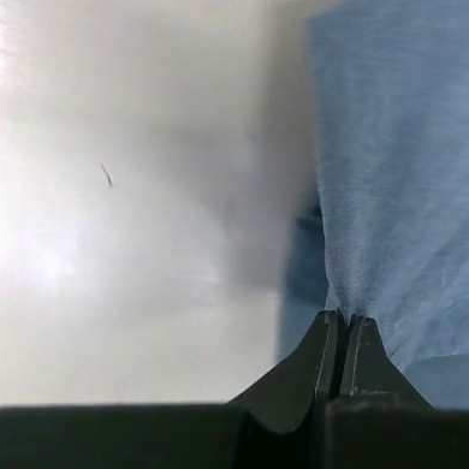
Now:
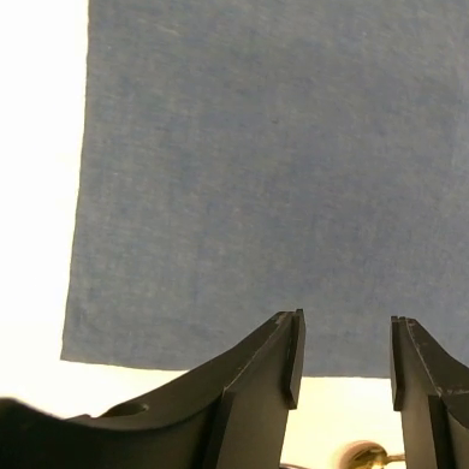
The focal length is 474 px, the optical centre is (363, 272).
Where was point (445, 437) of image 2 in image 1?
on the gripper
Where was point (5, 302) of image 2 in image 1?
out of view
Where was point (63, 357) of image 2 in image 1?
out of view
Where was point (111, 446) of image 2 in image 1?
on the gripper
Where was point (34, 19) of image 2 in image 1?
out of view
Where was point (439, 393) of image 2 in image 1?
on the gripper
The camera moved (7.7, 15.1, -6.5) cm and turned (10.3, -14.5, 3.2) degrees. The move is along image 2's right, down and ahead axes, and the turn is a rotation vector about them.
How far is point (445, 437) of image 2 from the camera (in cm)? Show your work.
Same point in image 1: it moves with the camera, so can't triangulate
Depth by eye ≈ 5.8 cm
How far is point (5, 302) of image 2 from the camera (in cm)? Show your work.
Same point in image 1: out of view, so can't triangulate
Depth by eye ≈ 27.1 cm
